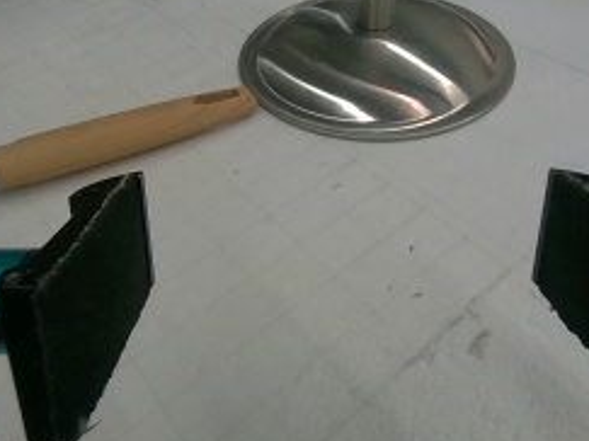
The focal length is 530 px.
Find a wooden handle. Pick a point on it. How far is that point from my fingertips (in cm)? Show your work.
Where the fingertips would meet: pixel (329, 211), depth ≈ 11.2 cm
Wooden handle: pixel (59, 151), depth ≈ 22.3 cm
Forward = object depth - fingertip depth = 22.3 - 11.2 = 11.1 cm
Right of the fingertips ≈ -10.6 cm
Down from the fingertips ≈ -1.9 cm
Distance = √(forward² + right² + down²) = √(11.1² + (-10.6)² + (-1.9)²) = 15.5 cm
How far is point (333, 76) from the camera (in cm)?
26.5
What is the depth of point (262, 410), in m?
0.15
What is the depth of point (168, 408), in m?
0.16
